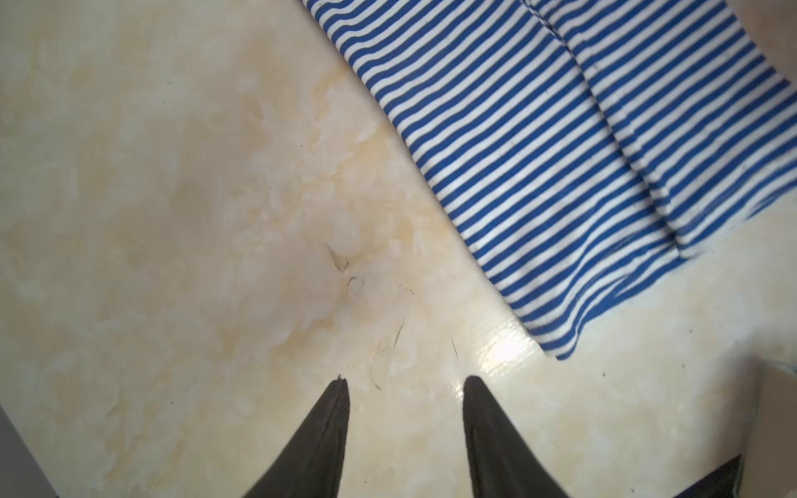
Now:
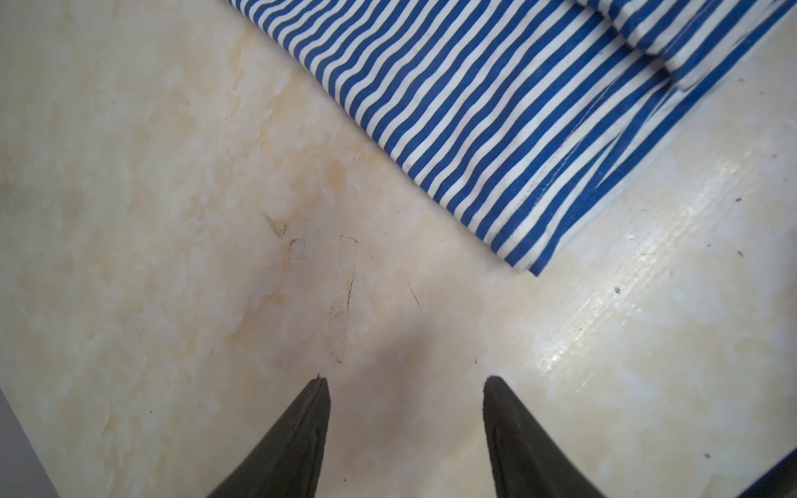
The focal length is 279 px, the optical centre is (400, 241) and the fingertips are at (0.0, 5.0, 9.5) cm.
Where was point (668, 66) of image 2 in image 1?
[678, 239]
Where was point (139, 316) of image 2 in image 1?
[170, 310]
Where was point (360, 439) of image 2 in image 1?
[386, 452]
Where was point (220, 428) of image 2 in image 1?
[249, 428]
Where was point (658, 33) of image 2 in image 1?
[678, 215]
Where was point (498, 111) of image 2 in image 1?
[556, 229]
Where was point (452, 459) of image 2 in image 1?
[458, 474]
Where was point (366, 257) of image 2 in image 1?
[419, 307]
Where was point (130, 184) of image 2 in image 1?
[177, 176]
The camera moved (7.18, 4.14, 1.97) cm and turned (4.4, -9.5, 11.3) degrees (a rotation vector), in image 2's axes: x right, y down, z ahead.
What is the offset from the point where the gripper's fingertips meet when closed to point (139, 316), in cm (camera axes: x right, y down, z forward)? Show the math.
Same point in image 1: (170, 310)
Lens distortion: small
Without the rotation = (170, 310) rotated by (-4.4, 9.5, -11.3) degrees = (252, 361)
Disparity in x = 252 - 139 = 113 px
Pixels from centre = 252 - 400 = -148 px
Depth = (focal length * move right - pixels from centre * move ahead) / disparity = (279 * 7.18 - (-148) * 1.97) / 113 = (2003.22 - (-291.56)) / 113 = 2294.78 / 113 = 20.3 cm
Right of the camera ~ -19.1 cm
Down from the camera ~ 5.2 cm
Offset = (right, down, depth) - fingertips = (-19.1, 5.2, 20.3) - (0.0, 5.0, 9.5) = (-19.1, 0.2, 10.8) cm
Is that point where the fingertips would close? no
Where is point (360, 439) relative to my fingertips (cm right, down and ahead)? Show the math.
Same point in image 1: (386, 452)
Lens distortion: small
Without the rotation = (386, 452) rotated by (-4.4, 9.5, -11.3) degrees = (480, 486)
Disparity in x = 480 - 360 = 120 px
Pixels from centre = 480 - 400 = 80 px
Depth = (focal length * move right - pixels from centre * move ahead) / disparity = (279 * 7.18 - 80 * 1.97) / 120 = (2003.22 - 157.6) / 120 = 1845.62 / 120 = 15.4 cm
Right of the camera ~ -2.2 cm
Down from the camera ~ 10.3 cm
Offset = (right, down, depth) - fingertips = (-2.2, 10.3, 15.4) - (0.0, 5.0, 9.5) = (-2.2, 5.3, 5.9) cm
Is that point where the fingertips would close? no
